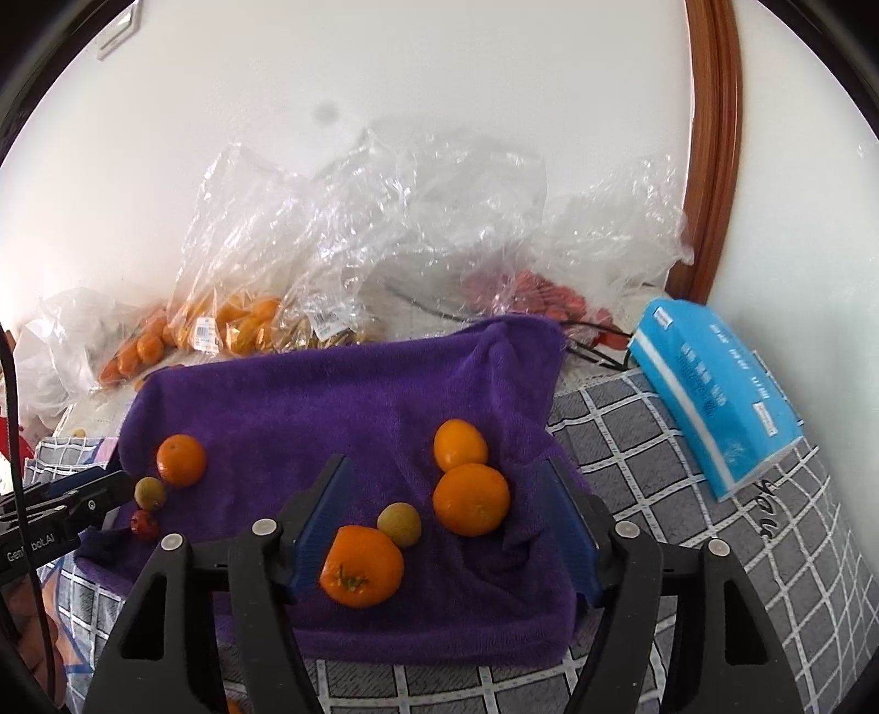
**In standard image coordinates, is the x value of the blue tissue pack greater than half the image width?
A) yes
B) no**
A

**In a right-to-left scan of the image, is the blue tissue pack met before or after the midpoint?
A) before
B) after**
A

